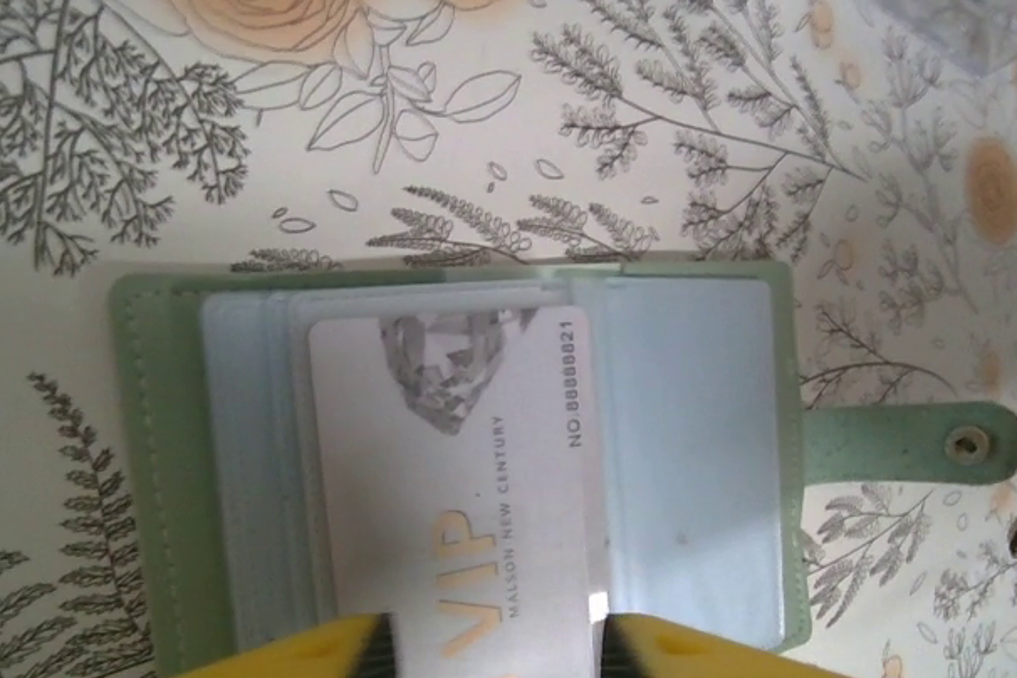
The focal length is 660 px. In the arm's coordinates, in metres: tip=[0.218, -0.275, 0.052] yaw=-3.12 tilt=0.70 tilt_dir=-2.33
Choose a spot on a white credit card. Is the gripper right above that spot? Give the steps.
White credit card: at (455, 418)
Going straight down, the gripper lands at: (419, 600)
Gap right in the picture ≈ 0.008 m
Gap up in the picture ≈ 0.032 m
Picture right, in the arm's axes = (cos(yaw), sin(yaw)) = (cos(-3.12), sin(-3.12)) = (-1.000, -0.022)
Picture up, in the arm's axes = (-sin(yaw), cos(yaw)) = (0.022, -1.000)
Move = gap right × picture right + gap up × picture up = 0.008 × (-1.000, -0.022) + 0.032 × (0.022, -1.000) = (-0.007, -0.032) m
Target = tip + move = (0.218, -0.275) + (-0.007, -0.032) = (0.211, -0.307) m
Distance to move = √((-0.007)² + (-0.032)²) = 0.033 m
Lined up (within 0.02 m)? 0.033 ≥ 0.02, so no
